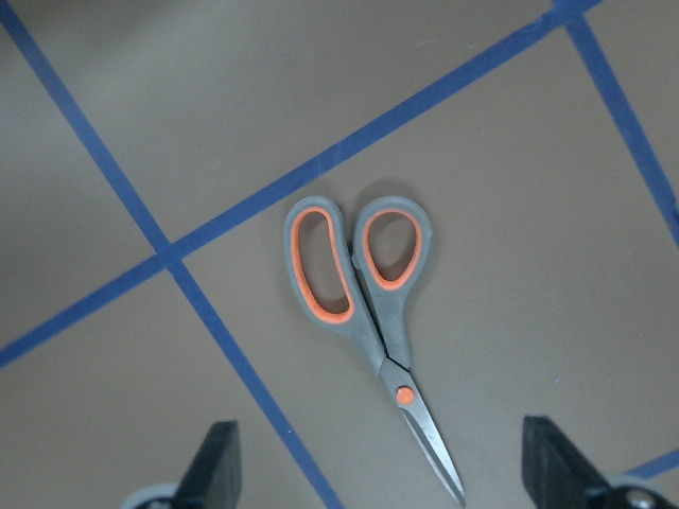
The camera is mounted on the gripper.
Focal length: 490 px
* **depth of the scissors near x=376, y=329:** 0.247 m
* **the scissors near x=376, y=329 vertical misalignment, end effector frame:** 0.012 m up
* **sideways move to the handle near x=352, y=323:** 0.007 m to the left
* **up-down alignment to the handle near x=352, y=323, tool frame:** 0.015 m up
